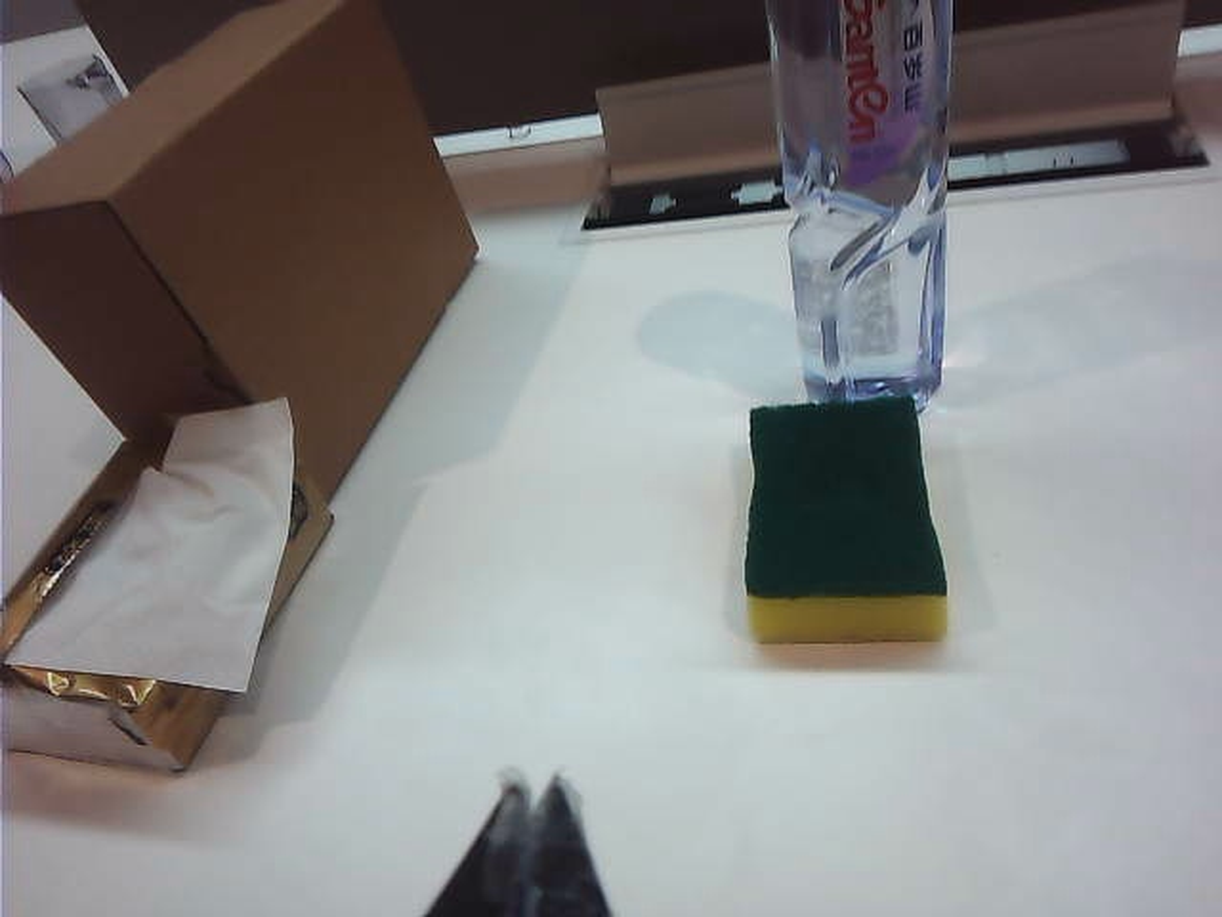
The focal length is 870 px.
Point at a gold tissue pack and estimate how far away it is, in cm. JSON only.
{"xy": [136, 612], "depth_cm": 33.6}
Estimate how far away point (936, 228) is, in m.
0.339
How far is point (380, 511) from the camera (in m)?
0.433
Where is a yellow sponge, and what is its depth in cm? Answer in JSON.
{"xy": [844, 522], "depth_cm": 32.7}
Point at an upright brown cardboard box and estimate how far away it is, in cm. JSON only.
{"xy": [237, 230], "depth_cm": 38.7}
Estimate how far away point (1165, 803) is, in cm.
25.9
